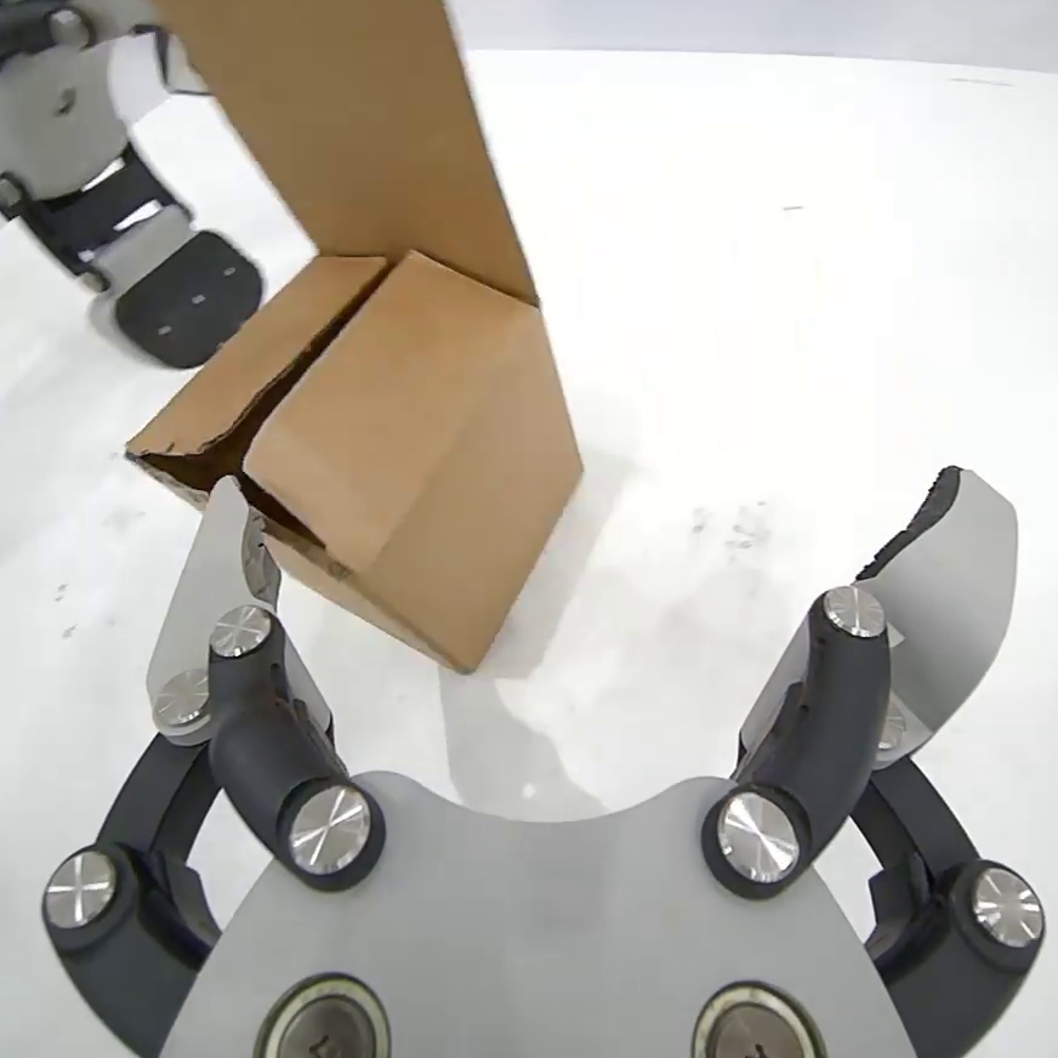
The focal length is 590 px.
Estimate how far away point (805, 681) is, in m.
0.073
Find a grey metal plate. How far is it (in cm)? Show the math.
Pixel: (539, 957)
Opposite edges: (225, 933), (854, 933)
Size in the image = 854 - 225 = 629 px
Physical size ≈ 5.6 cm
Distance from the camera = focal length * physical size / size in the image = 590 * 5.6 / 629 = 5.3 cm
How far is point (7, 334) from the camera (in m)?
0.325
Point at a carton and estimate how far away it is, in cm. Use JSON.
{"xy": [388, 410], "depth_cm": 12.9}
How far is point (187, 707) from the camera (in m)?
0.081
